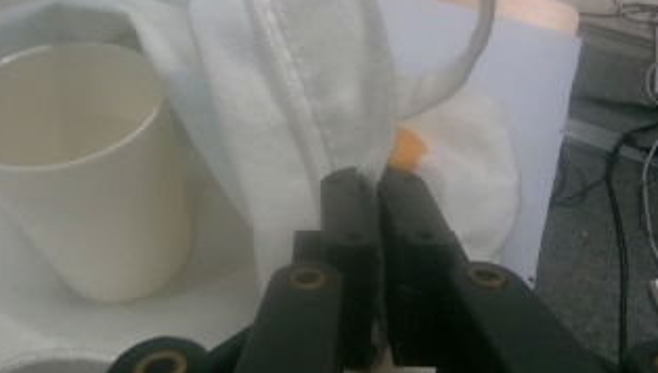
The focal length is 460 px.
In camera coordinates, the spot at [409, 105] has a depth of 25.1cm.
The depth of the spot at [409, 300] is 7.7cm.
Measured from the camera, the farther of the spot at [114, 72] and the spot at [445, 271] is the spot at [114, 72].
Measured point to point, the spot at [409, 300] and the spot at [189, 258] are 17.4cm apart.
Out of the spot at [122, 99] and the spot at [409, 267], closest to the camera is the spot at [409, 267].
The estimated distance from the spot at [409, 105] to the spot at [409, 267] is 18.6cm.
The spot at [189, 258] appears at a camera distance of 22.9cm.
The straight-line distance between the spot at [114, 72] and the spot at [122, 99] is 1.1cm.
